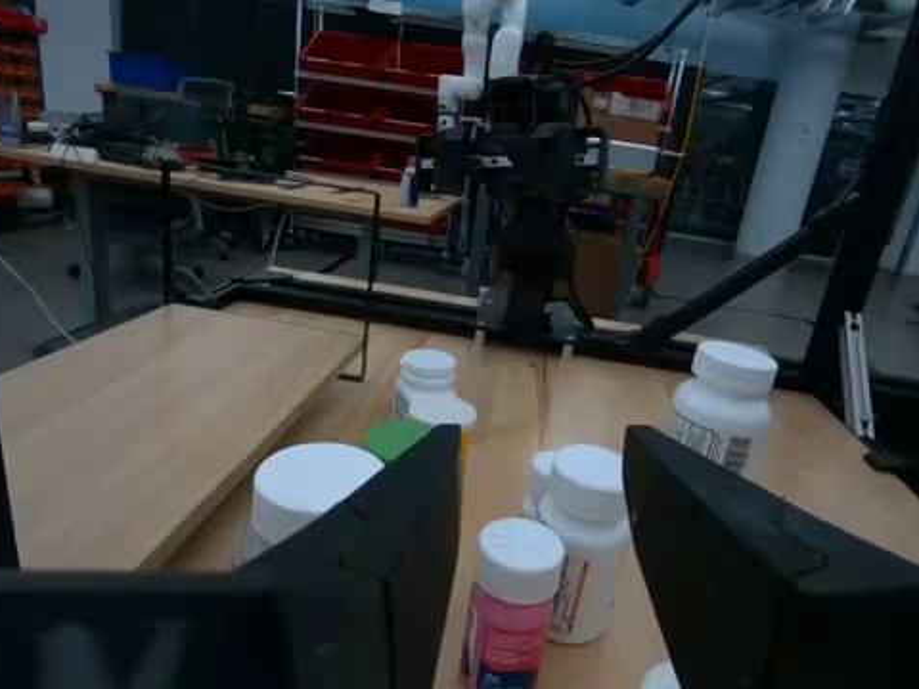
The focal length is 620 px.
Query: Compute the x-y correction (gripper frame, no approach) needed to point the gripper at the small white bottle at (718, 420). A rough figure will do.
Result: 131 mm right / 122 mm down
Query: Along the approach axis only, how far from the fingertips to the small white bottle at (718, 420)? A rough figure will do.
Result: 261 mm
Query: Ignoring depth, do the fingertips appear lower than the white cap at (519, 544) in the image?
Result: no
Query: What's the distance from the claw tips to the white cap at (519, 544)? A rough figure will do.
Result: 179 mm
